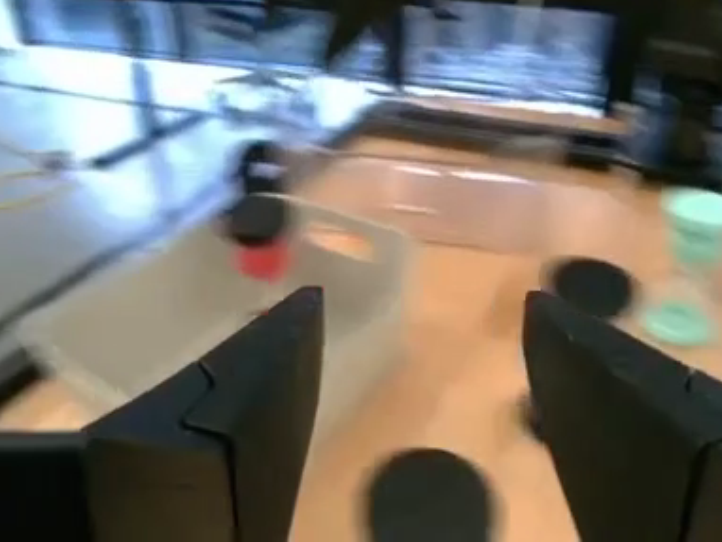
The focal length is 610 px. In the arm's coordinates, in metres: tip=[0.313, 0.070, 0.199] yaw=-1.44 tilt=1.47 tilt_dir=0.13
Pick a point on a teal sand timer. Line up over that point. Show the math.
Teal sand timer: pixel (705, 214)
Going straight down, the gripper lands: below the picture
Offset right in the picture ≈ 0.201 m
Offset up in the picture ≈ 0.250 m
Picture right, in the arm's axes = (cos(yaw), sin(yaw)) = (cos(-1.44), sin(-1.44)) = (0.130, -0.991)
Picture up, in the arm's axes = (-sin(yaw), cos(yaw)) = (0.991, 0.130)
Move = offset right × picture right + offset up × picture up = 0.201 × (0.130, -0.991) + 0.250 × (0.991, 0.130) = (0.274, -0.167) m
Target = tip + move = (0.313, 0.070) + (0.274, -0.167) = (0.587, -0.097) m
Distance to move = √(0.274² + (-0.167)²) = 0.321 m
Lined up before moving (within 0.02 m)? 0.321 ≥ 0.02, so no
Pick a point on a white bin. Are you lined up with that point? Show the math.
White bin: pixel (118, 335)
Going straight down, the gripper lands: below the picture
Offset right in the picture ≈ -0.158 m
Offset up in the picture ≈ 0.206 m
Picture right, in the arm's axes = (cos(yaw), sin(yaw)) = (cos(-1.44), sin(-1.44)) = (0.130, -0.991)
Picture up, in the arm's axes = (-sin(yaw), cos(yaw)) = (0.991, 0.130)
Move = offset right × picture right + offset up × picture up = -0.158 × (0.130, -0.991) + 0.206 × (0.991, 0.130) = (0.184, 0.183) m
Target = tip + move = (0.313, 0.070) + (0.184, 0.183) = (0.497, 0.253) m
Distance to move = √(0.184² + 0.183²) = 0.260 m
Lined up (within 0.02 m)? 0.260 ≥ 0.02, so no
